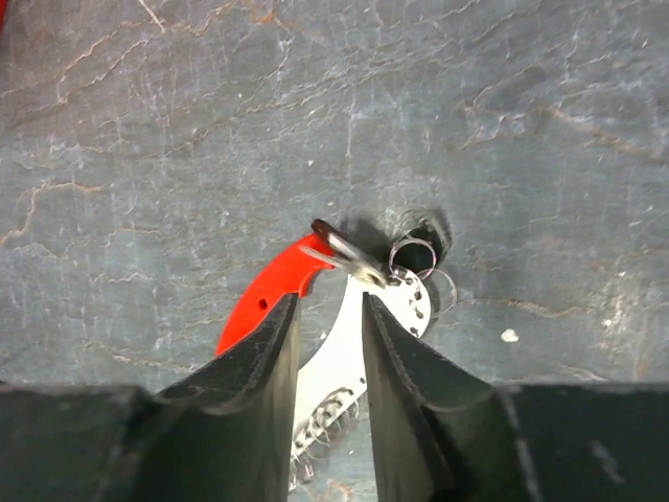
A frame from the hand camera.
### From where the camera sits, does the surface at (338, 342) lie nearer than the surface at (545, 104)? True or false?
false

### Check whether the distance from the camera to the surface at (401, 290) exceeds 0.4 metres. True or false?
false

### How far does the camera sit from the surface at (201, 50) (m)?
0.276

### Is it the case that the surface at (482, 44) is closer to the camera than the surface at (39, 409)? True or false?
false

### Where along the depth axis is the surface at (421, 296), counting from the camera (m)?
0.223

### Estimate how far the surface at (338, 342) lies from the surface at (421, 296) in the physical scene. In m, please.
0.056

